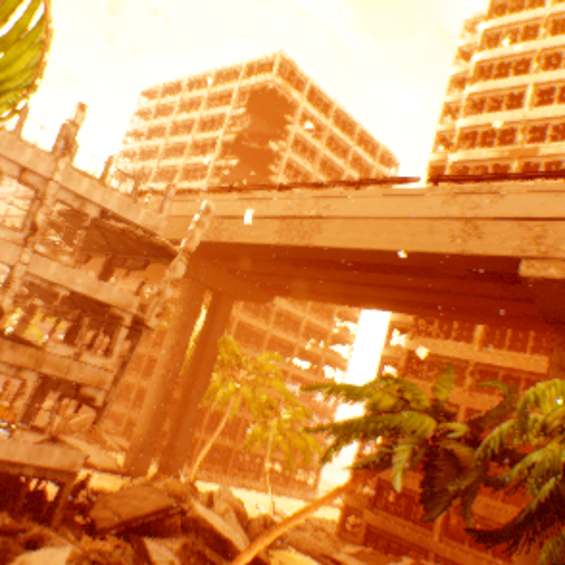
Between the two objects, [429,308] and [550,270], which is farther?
[429,308]

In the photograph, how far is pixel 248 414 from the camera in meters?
63.6

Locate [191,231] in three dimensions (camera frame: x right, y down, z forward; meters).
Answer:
(-3.94, -2.22, 25.45)

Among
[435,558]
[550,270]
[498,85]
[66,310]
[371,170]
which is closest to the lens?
[550,270]

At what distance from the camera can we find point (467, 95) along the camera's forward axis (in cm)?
4979

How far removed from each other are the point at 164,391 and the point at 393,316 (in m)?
21.7

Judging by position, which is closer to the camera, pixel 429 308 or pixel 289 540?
pixel 429 308

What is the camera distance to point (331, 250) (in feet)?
101

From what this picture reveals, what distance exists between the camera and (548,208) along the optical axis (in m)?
23.9

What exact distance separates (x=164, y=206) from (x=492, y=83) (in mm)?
34575

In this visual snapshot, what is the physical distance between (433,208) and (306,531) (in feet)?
97.2

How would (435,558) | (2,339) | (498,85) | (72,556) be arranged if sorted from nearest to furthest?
(72,556)
(2,339)
(435,558)
(498,85)

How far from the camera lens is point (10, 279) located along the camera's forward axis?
63.7ft

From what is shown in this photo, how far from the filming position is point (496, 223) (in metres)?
25.2

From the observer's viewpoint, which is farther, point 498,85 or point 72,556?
point 498,85

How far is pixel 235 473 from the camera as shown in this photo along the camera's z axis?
63.0m

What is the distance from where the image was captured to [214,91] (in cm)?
6807

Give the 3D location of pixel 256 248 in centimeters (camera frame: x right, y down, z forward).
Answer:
(-163, -202, 3468)

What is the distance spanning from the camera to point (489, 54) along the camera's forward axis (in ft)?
163

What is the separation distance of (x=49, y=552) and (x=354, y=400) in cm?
1027

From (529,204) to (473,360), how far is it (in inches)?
787

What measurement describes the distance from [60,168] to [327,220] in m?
14.3

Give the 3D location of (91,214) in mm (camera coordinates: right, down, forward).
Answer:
(-7002, -2528, 21516)
